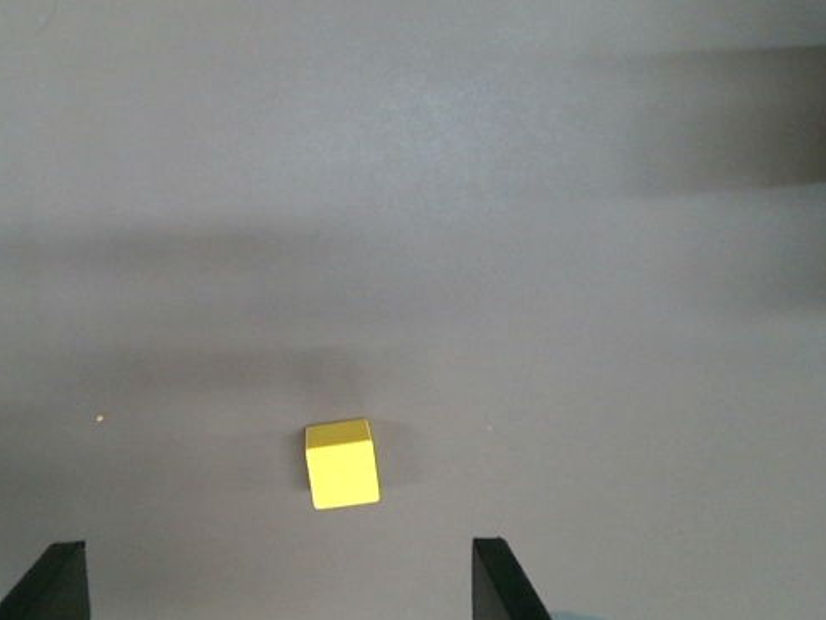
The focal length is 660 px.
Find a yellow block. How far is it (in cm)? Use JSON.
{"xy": [340, 453], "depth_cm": 47.9}
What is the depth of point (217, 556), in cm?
54.6
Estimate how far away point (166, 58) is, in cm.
46.7
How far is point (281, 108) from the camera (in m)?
0.475
